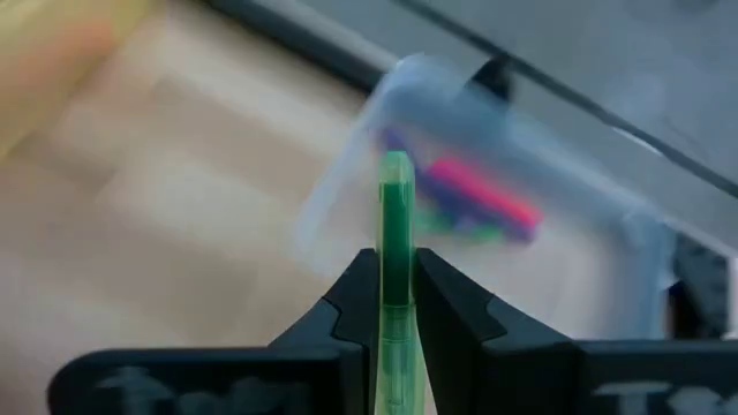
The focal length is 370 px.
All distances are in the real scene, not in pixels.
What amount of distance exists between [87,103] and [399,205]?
0.713 ft

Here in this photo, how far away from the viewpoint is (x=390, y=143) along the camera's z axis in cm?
25.6

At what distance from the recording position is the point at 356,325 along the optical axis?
2.54 inches

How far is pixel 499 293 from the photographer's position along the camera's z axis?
0.764ft

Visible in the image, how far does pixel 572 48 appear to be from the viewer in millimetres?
1327

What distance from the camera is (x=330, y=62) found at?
0.25 meters

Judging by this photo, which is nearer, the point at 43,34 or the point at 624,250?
the point at 43,34

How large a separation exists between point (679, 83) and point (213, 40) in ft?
5.77

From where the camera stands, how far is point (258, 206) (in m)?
0.22

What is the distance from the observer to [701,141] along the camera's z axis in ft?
4.40

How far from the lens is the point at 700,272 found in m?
0.27

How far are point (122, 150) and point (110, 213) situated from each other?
0.04m

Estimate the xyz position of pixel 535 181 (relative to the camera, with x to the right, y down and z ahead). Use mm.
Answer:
(110, -15, 246)

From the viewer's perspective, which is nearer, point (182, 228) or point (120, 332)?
point (120, 332)

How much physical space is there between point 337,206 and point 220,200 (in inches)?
2.70

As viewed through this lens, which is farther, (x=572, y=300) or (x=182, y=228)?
(x=572, y=300)

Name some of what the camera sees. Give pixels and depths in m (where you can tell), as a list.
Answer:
- clear bin [565,259]
- green marker [396,219]: 0.097 m

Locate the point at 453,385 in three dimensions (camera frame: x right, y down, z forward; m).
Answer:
(0.017, 0.035, 0.073)
